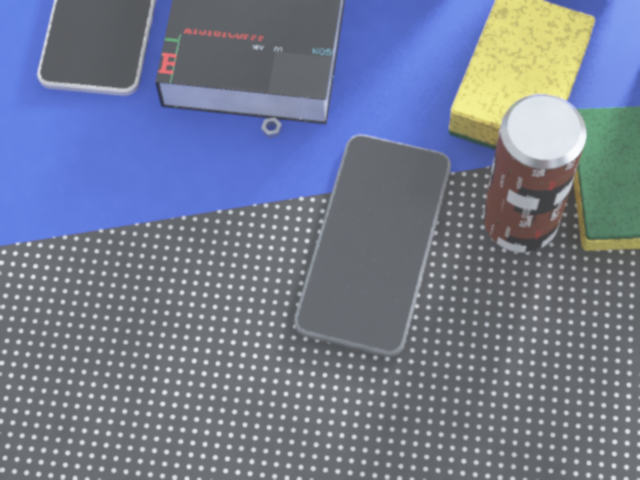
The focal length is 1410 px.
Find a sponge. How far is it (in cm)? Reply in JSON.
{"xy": [518, 64], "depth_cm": 100.5}
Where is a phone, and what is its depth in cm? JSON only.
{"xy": [373, 246], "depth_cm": 97.7}
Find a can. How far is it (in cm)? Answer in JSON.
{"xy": [533, 171], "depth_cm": 86.9}
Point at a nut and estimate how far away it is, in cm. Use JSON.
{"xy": [271, 123], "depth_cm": 102.6}
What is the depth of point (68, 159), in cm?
102.0
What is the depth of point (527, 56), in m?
1.008
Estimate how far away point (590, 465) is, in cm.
91.8
